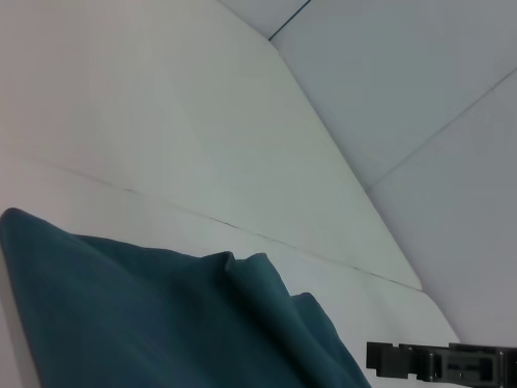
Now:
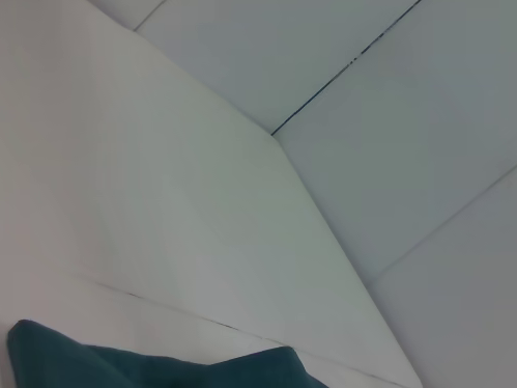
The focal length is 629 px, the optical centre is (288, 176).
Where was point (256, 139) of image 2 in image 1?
[253, 44]
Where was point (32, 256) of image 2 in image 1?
[20, 148]
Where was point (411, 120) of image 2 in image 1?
[414, 21]
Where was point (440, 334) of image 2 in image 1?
[440, 235]
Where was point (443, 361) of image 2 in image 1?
[442, 261]
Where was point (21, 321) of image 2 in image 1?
[9, 209]
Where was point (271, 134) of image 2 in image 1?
[269, 39]
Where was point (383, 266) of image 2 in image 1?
[384, 170]
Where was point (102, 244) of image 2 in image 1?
[93, 139]
